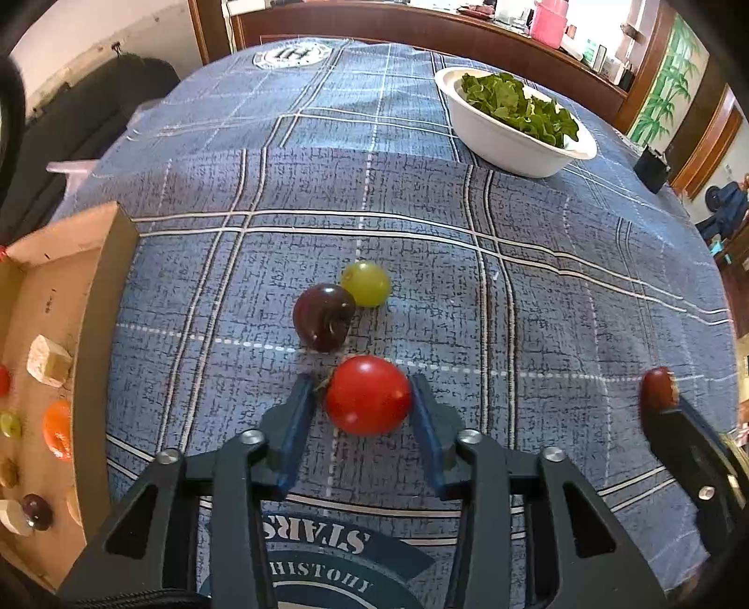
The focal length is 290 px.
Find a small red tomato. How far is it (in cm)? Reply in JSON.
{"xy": [368, 400], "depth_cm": 10.1}
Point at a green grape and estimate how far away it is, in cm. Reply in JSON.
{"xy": [365, 280], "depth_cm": 13.3}
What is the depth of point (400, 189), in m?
0.181
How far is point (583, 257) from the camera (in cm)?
16.5
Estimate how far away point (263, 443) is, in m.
0.076
